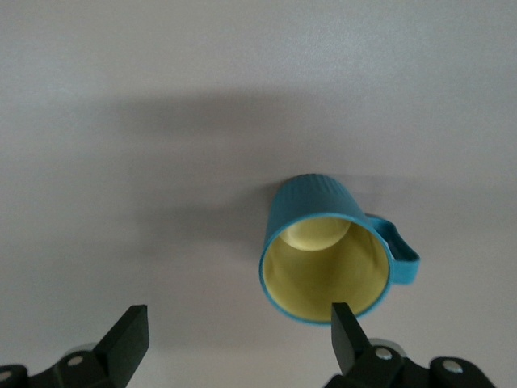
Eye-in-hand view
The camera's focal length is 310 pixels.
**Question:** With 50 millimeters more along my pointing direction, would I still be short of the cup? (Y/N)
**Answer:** Y

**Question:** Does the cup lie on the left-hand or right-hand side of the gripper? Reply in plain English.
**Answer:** Right, judging by the image.

